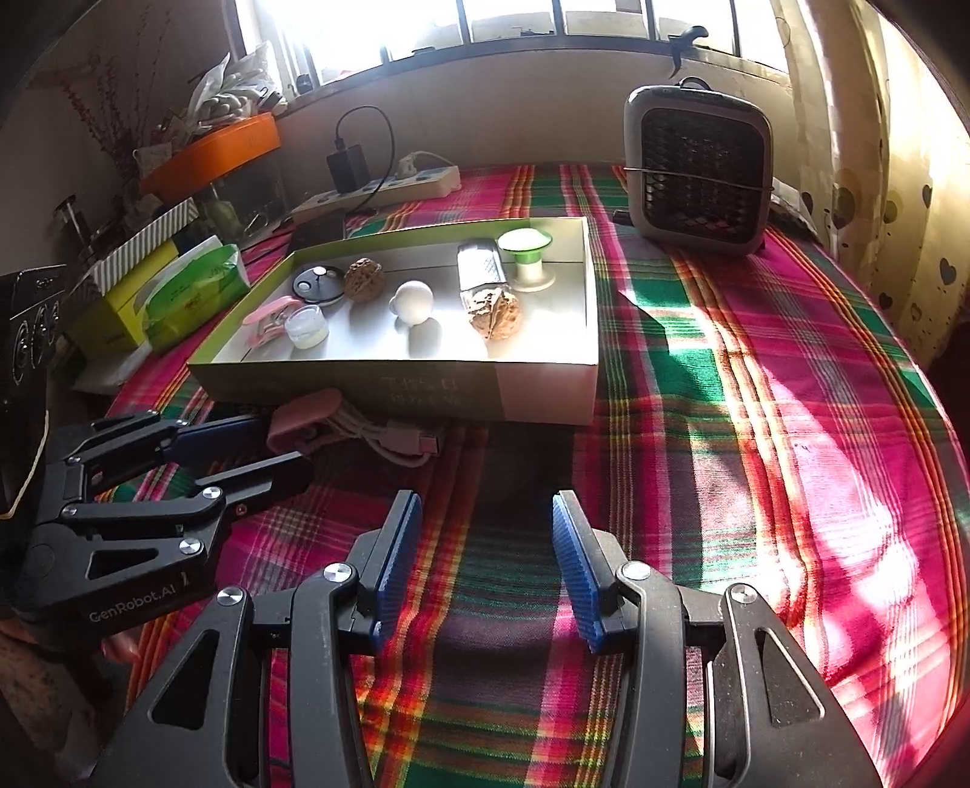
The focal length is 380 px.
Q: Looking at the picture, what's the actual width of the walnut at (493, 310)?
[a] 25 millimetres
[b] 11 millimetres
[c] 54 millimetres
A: a
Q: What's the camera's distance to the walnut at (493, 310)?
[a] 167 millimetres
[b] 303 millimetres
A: a
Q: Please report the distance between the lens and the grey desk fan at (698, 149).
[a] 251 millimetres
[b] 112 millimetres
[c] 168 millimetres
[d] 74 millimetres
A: c
